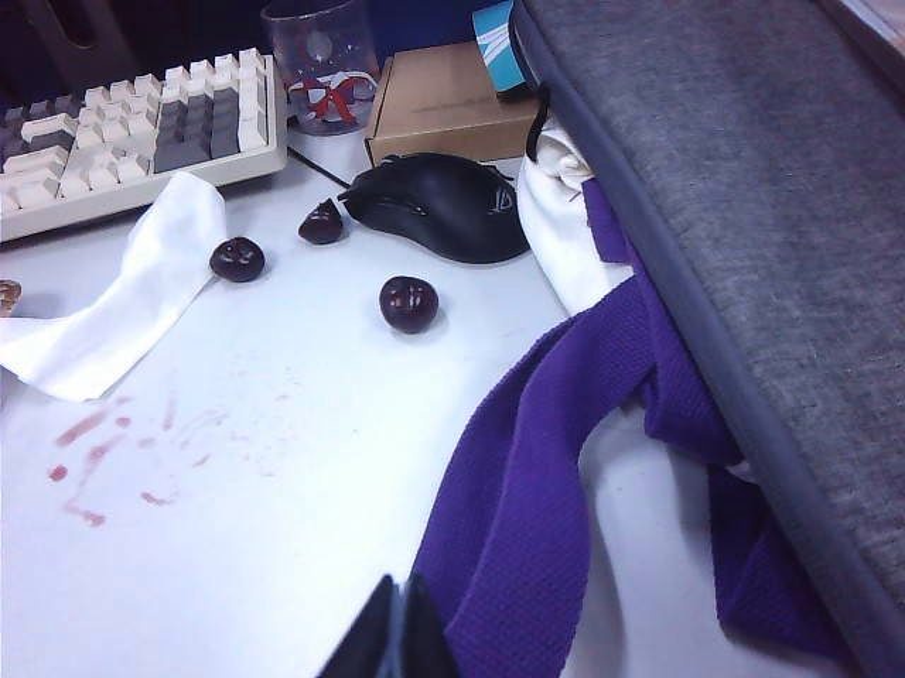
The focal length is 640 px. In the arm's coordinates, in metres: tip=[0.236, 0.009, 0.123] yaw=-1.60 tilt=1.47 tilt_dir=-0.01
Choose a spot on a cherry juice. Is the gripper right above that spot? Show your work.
Cherry juice: at (98, 454)
Spot straight below the gripper: below the image
Error right in the image: about -0.174 m
Error up in the image: about 0.141 m
Image right, in the arm's axes = (cos(yaw), sin(yaw)) = (cos(-1.60), sin(-1.60)) = (-0.029, -1.000)
Image up, in the arm's axes = (-sin(yaw), cos(yaw)) = (1.000, -0.029)
Move = error right * image right + error up * image up = -0.174 * (-0.029, -1.000) + 0.141 * (1.000, -0.029) = (0.146, 0.170) m
Target = tip + move = (0.236, 0.009) + (0.146, 0.170) = (0.382, 0.179) m
Distance to move = sqrt(0.146^2 + 0.170^2) = 0.224 m
Lined up (within 0.02 m)? 0.224 >= 0.02, so no
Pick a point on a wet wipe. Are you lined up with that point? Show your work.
Wet wipe: at (127, 304)
Spot straight below the gripper: below the image
Error right in the image: about -0.195 m
Error up in the image: about 0.237 m
Image right, in the arm's axes = (cos(yaw), sin(yaw)) = (cos(-1.60), sin(-1.60)) = (-0.029, -1.000)
Image up, in the arm's axes = (-sin(yaw), cos(yaw)) = (1.000, -0.029)
Move = error right * image right + error up * image up = -0.195 * (-0.029, -1.000) + 0.237 * (1.000, -0.029) = (0.243, 0.188) m
Target = tip + move = (0.236, 0.009) + (0.243, 0.188) = (0.479, 0.197) m
Distance to move = sqrt(0.243^2 + 0.188^2) = 0.307 m
Lined up (within 0.02 m)? 0.307 >= 0.02, so no
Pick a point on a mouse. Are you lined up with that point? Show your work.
Mouse: at (439, 205)
Spot straight below the gripper: below the image
Error right in the image: about -0.020 m
Error up in the image: about 0.275 m
Image right, in the arm's axes = (cos(yaw), sin(yaw)) = (cos(-1.60), sin(-1.60)) = (-0.029, -1.000)
Image up, in the arm's axes = (-sin(yaw), cos(yaw)) = (1.000, -0.029)
Move = error right * image right + error up * image up = -0.020 * (-0.029, -1.000) + 0.275 * (1.000, -0.029) = (0.276, 0.012) m
Target = tip + move = (0.236, 0.009) + (0.276, 0.012) = (0.512, 0.021) m
Distance to move = sqrt(0.276^2 + 0.012^2) = 0.276 m
Lined up (within 0.02 m)? 0.276 >= 0.02, so no
